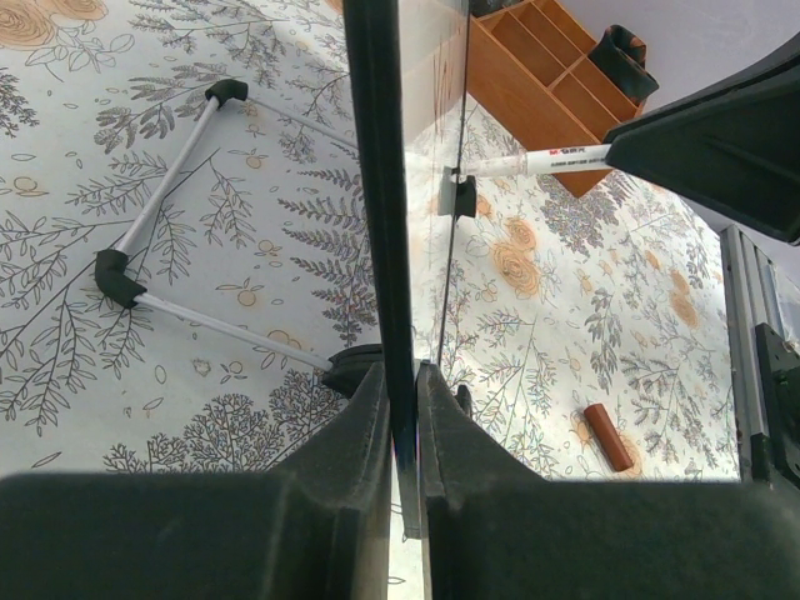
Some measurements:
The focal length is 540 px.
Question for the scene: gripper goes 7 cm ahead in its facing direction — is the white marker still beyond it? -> yes
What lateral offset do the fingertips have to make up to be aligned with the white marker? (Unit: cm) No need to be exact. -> right by 7 cm
